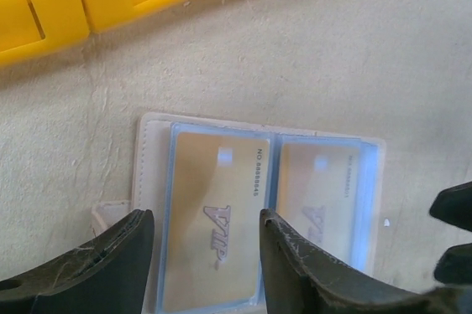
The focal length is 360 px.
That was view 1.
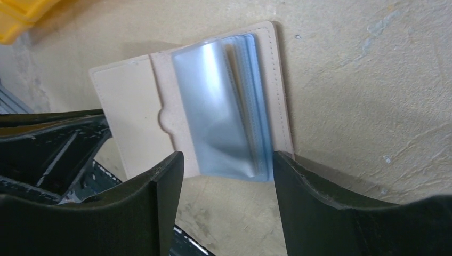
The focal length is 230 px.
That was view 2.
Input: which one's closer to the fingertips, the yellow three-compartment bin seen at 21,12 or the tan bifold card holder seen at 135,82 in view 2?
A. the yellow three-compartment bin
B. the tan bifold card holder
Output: B
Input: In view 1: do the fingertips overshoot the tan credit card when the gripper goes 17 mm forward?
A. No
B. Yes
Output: A
